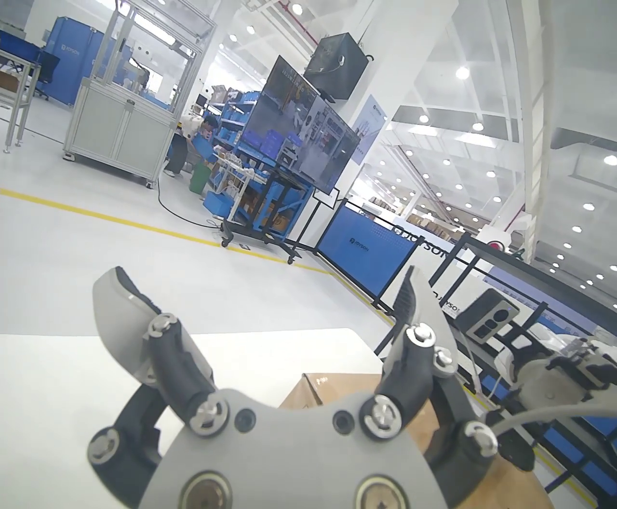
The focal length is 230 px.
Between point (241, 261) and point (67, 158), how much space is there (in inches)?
86.36

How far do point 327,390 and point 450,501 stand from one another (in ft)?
0.626

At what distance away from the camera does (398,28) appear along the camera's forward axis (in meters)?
2.863

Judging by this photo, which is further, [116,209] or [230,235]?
[230,235]

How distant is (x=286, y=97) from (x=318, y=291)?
2012mm

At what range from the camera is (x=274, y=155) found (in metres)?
2.356

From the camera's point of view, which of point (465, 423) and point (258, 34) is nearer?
point (465, 423)

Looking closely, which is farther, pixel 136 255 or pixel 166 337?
pixel 136 255

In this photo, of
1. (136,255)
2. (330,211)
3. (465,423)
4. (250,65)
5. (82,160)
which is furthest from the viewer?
(250,65)

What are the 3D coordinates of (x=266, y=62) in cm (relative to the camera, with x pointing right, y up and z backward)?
(-59.4, 415.1, -469.4)

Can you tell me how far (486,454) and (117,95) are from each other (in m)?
3.579

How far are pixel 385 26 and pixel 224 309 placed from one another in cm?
418.7

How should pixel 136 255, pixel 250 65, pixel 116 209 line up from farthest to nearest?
1. pixel 250 65
2. pixel 116 209
3. pixel 136 255

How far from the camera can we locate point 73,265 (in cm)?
116.6

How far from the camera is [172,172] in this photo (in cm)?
387.1

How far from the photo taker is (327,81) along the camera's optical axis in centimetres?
305.9

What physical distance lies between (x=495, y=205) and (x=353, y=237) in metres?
3.986

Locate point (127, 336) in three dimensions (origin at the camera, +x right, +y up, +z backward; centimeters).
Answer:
(-5.6, -2.6, -7.5)

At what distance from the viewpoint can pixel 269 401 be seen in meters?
0.366

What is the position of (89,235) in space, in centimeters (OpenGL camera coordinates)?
(-135.2, 15.4, -145.4)

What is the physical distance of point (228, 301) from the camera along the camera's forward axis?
5.361 ft

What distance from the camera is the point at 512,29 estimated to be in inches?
104.73

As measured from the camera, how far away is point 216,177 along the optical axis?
12.182 ft
